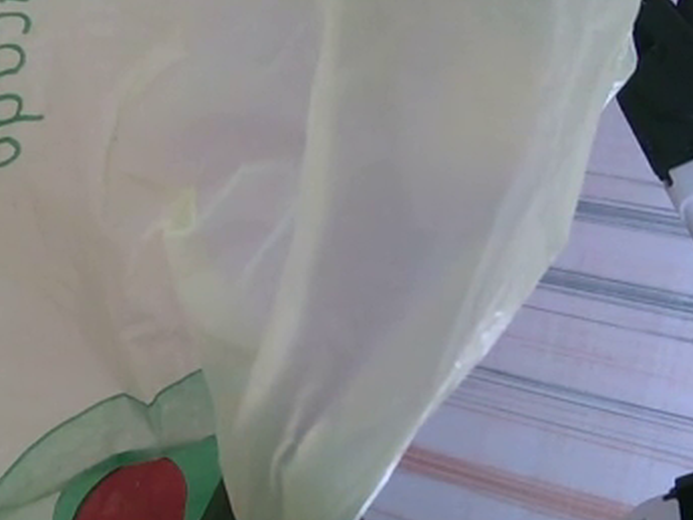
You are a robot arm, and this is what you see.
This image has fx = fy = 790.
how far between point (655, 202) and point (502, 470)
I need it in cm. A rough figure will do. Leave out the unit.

32

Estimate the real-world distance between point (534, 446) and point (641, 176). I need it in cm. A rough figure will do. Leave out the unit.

29

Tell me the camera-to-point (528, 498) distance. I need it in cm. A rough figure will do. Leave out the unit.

85

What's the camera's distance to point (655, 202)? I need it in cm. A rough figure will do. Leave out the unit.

74

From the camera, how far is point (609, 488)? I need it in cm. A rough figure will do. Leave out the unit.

82

